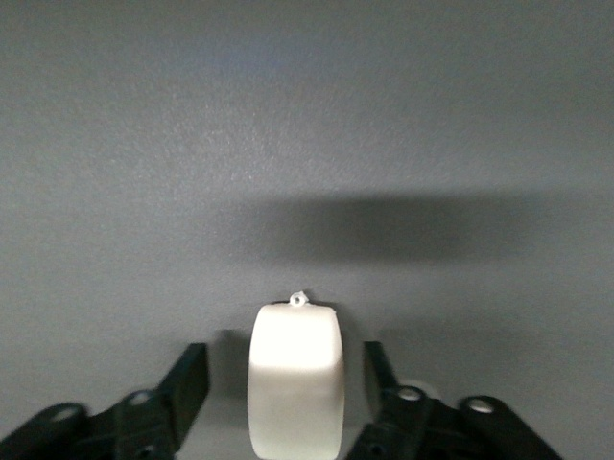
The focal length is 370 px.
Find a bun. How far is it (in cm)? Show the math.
Location: (296, 374)
Endpoints: (247, 376), (343, 376)
Size in pixels = 343 − 247 = 96 px
Physical size ≈ 3.6 cm
Depth = focal length × physical size ÷ size in pixels = 370 × 3.6 ÷ 96 = 13.9 cm
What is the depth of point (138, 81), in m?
0.152
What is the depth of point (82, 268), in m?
0.164
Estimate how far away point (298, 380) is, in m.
0.134
